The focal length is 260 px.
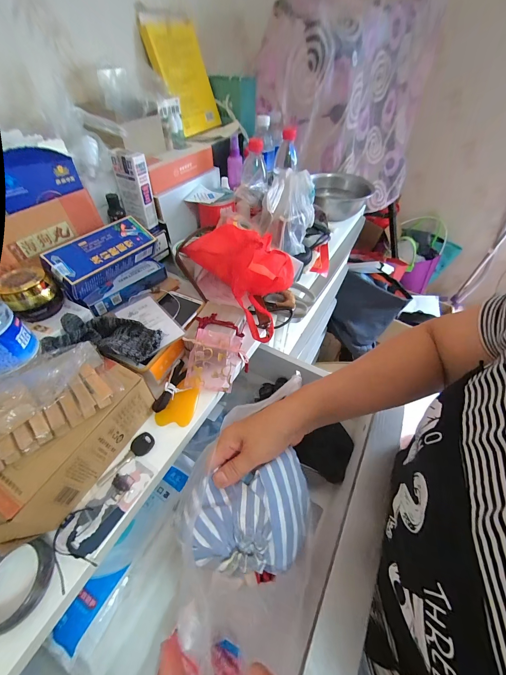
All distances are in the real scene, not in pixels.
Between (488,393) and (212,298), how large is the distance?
1.383 feet

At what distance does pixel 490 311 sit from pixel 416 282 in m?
1.532

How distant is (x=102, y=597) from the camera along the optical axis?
0.309 m

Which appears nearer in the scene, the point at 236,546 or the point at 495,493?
the point at 495,493

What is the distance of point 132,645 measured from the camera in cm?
32.9

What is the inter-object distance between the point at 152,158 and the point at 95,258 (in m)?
0.269

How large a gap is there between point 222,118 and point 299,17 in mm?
245

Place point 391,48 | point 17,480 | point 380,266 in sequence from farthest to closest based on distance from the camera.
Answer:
point 380,266
point 391,48
point 17,480

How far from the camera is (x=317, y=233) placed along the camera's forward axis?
62.0 cm

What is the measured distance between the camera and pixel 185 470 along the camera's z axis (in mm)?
445

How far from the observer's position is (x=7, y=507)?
22.8 centimetres

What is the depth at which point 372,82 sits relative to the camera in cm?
72.3

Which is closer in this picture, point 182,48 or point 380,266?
point 182,48

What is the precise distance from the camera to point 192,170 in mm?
552

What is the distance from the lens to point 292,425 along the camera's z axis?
29.2 cm

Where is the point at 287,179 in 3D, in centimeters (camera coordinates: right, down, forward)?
(6.4, -29.6, 49.1)

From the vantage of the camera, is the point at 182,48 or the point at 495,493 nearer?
the point at 495,493

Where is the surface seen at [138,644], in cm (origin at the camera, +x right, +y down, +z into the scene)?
(-14.5, 38.9, 32.8)

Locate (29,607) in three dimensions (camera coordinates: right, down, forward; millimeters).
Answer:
(-200, 242, 230)

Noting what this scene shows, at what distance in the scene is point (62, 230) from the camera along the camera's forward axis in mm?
390

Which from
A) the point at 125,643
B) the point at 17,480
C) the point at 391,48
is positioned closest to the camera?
the point at 17,480

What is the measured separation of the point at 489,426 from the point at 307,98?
2.572 ft

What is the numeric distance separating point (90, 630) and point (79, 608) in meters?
0.029
